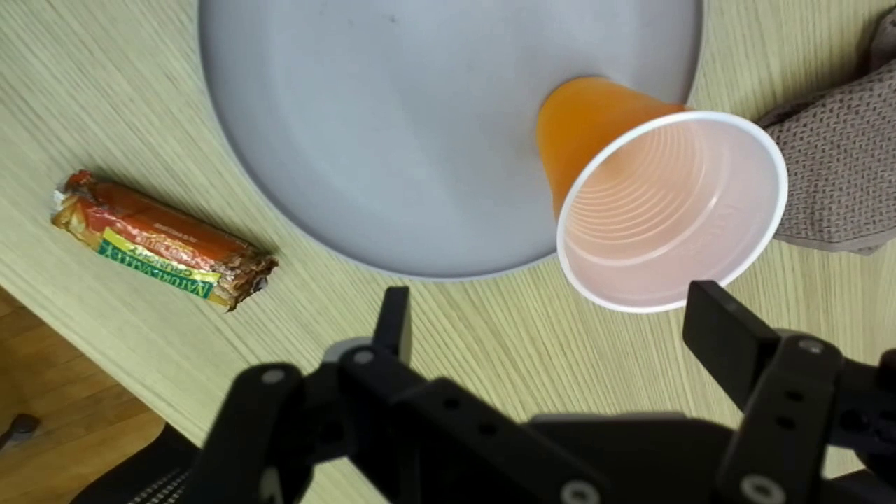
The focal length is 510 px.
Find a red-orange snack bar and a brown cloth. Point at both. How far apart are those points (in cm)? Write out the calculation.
Red-orange snack bar: pixel (162, 234), depth ~ 29.8 cm
Brown cloth: pixel (840, 161), depth ~ 30.7 cm
Gap in the image plane ~ 40.3 cm
Depth gap = 30.7 - 29.8 = 0.9 cm
Distance = sqrt(gap in the image plane**2 + depth gap**2) = sqrt(40.3**2 + 0.9**2) = 40.3 cm
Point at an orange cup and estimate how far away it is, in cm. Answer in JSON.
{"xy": [602, 133], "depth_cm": 20.4}
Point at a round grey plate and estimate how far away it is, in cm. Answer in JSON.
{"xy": [392, 154], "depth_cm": 30.8}
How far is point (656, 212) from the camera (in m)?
0.26
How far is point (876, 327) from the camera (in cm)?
42.0
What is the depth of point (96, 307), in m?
0.36
